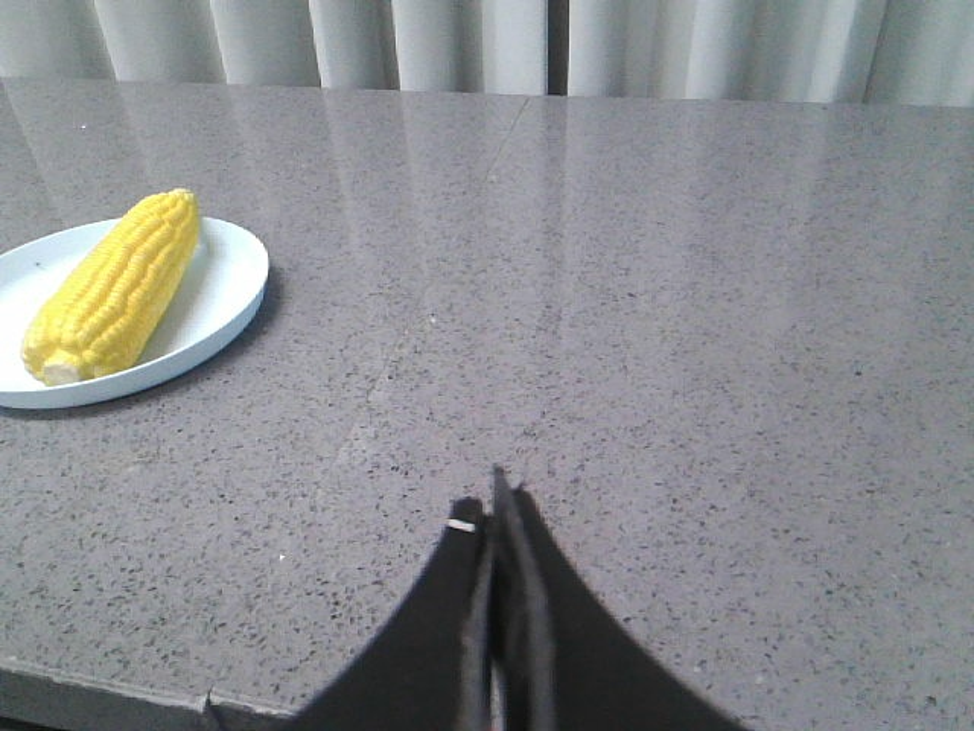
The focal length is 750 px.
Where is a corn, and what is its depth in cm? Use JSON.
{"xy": [93, 328], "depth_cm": 36.6}
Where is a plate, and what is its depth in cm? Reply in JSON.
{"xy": [218, 297], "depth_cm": 45.0}
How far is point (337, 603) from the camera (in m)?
0.280
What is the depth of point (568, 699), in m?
0.065
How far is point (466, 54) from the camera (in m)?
0.769
